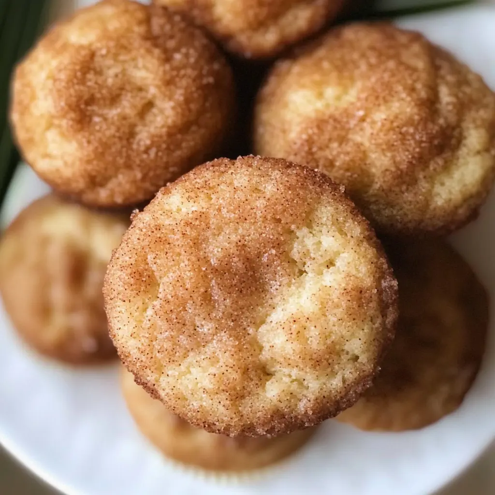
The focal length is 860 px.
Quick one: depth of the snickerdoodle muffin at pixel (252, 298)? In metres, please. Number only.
0.203
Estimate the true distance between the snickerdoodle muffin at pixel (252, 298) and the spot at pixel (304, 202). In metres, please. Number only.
0.026
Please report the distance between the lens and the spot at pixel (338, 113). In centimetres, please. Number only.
24.2
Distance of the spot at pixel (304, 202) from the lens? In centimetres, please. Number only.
20.5
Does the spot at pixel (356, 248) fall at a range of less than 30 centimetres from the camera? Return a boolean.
True
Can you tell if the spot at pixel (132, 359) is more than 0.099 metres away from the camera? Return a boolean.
True
